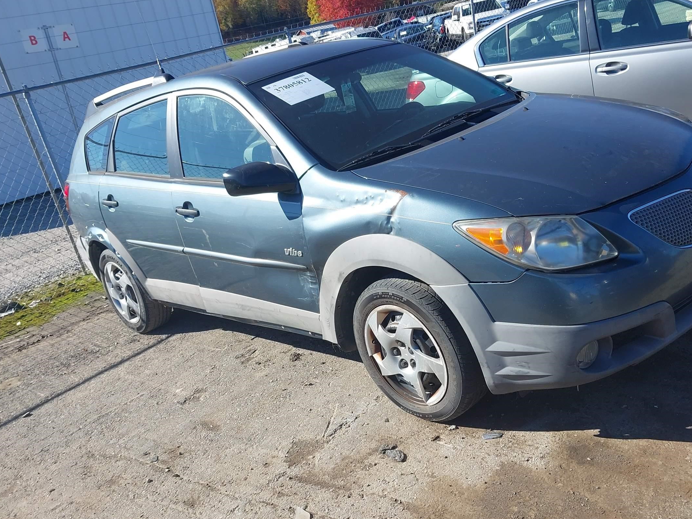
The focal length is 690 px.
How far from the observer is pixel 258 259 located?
12.9 ft

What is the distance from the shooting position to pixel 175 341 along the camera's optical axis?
5391 mm

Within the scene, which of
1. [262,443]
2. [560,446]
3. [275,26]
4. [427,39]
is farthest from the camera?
[275,26]

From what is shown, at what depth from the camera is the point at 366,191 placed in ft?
10.8

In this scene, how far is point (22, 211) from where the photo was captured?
1288cm

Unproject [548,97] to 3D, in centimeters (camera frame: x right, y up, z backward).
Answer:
(125, 100, -423)

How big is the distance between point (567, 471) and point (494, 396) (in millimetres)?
709

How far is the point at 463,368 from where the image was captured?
3.08m

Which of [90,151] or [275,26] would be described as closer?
[90,151]

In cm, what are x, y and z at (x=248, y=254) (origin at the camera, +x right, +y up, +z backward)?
(-56, 3, -399)

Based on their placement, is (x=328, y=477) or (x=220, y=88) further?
(x=220, y=88)

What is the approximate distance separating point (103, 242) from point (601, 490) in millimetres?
4074

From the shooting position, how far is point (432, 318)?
306 cm

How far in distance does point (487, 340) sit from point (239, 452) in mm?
1547

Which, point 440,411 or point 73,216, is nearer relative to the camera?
point 440,411

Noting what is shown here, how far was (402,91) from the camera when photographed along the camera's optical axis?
4.18 meters

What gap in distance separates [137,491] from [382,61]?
2.91 meters

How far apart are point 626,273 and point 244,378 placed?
2.58 m

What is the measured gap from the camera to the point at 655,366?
339 centimetres

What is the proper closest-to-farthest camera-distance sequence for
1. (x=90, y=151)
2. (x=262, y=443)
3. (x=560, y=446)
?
(x=560, y=446), (x=262, y=443), (x=90, y=151)

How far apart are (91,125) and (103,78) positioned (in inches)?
380

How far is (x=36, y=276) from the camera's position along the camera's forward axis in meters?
8.25

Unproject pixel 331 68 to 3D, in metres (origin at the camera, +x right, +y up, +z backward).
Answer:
(-0.08, 1.16, -4.20)
